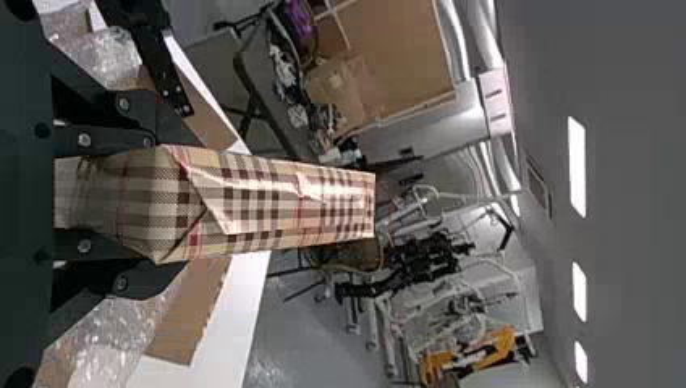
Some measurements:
In terms of distance to the camera, which is greater: the spot at (452,110) or the spot at (646,304)? Reply in plain English.
From the camera's viewpoint, the farther of the spot at (452,110) and the spot at (646,304) is the spot at (452,110).

what is distance of the spot at (537,198) to the camera
Use centimeters. Reply in plain English.
The distance from the camera to the spot at (537,198) is 522 cm.

Checking: how far is the spot at (607,325) from the spot at (515,277)? Use centimeters. Reply in plain English.
The estimated distance from the spot at (515,277) to the spot at (607,325) is 162 cm.

I want the depth gap: how far behind the spot at (288,333) is the spot at (389,325)? Use centimeters. Reply in plain English.
Measured from the camera, the spot at (389,325) sits behind the spot at (288,333) by 207 cm.

